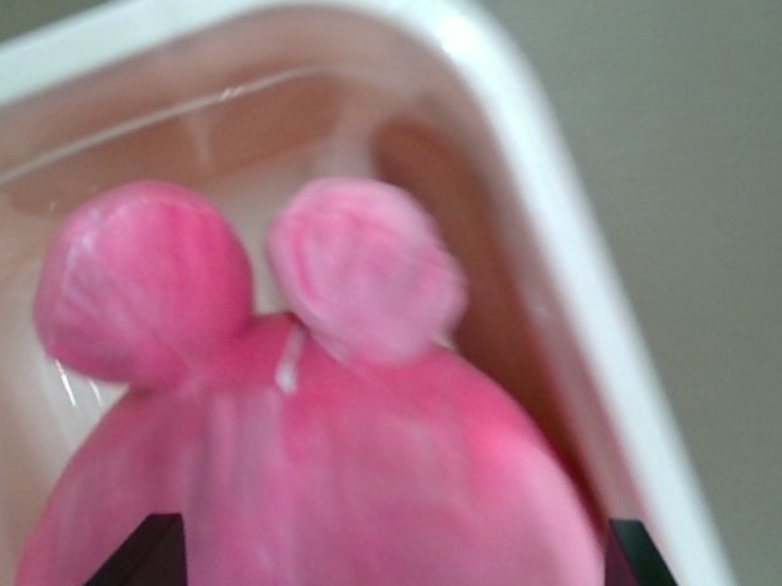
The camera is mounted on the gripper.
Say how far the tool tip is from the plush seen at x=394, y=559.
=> 0.015 m
